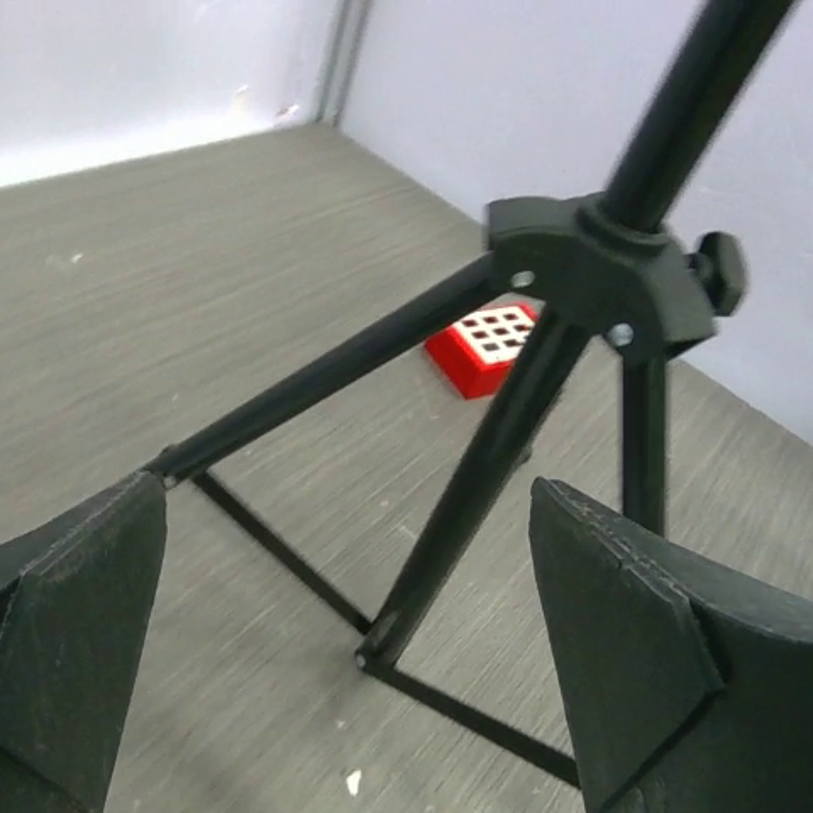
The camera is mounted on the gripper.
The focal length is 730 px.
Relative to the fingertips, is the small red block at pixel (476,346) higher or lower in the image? higher
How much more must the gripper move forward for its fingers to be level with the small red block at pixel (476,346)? approx. 12.3 inches
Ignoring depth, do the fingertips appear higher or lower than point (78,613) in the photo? higher
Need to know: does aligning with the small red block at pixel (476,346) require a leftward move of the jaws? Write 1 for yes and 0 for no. 0
